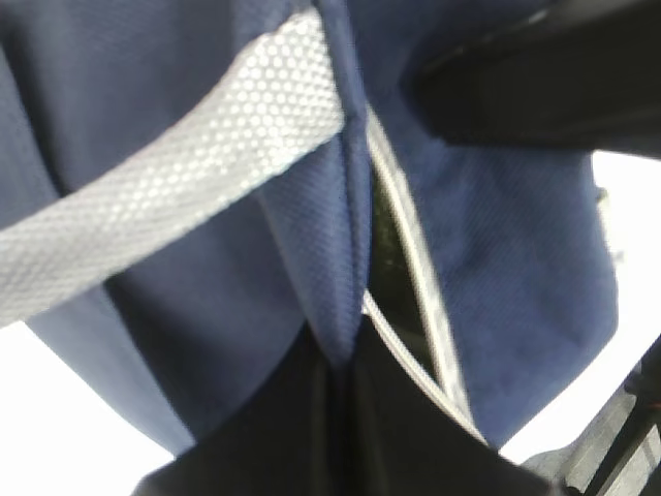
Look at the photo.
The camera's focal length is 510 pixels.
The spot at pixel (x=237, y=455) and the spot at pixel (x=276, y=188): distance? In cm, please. Somewhere around 5.0 cm.
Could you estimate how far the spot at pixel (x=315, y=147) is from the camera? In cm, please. About 9.5 cm from the camera.
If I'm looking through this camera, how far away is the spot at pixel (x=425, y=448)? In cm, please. Maybe 6.6 cm.
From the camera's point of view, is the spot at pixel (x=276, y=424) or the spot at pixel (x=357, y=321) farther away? Probably the spot at pixel (x=357, y=321).
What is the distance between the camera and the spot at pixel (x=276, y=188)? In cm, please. Somewhere near 9.7 cm.
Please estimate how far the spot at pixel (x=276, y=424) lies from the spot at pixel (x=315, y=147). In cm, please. They're about 4.9 cm apart.
